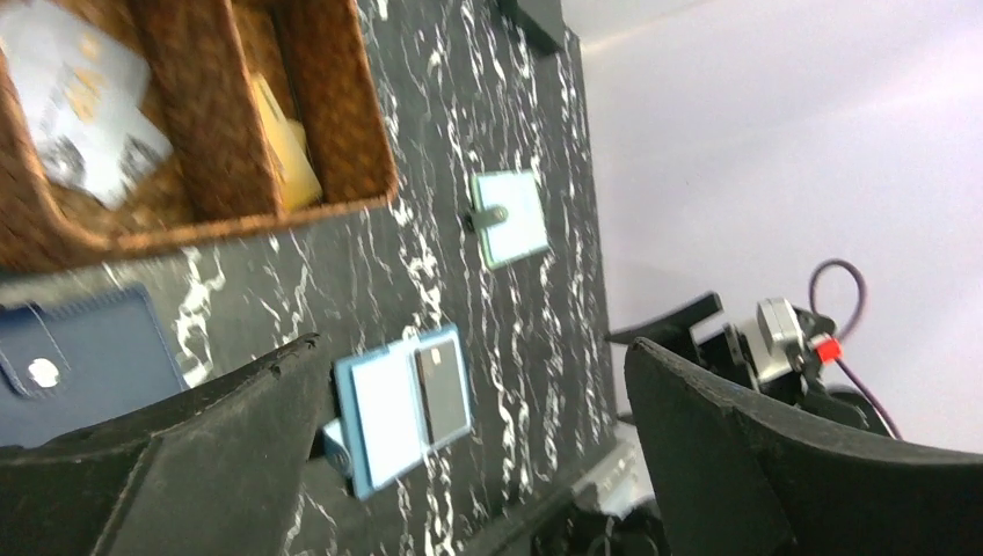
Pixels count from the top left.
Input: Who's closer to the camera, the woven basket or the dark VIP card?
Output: The woven basket is nearer the lens.
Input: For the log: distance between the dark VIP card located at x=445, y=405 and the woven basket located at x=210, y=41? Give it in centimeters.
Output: approx 32.8 cm
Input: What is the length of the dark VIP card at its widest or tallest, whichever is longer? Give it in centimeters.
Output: My estimate is 8.5 cm.
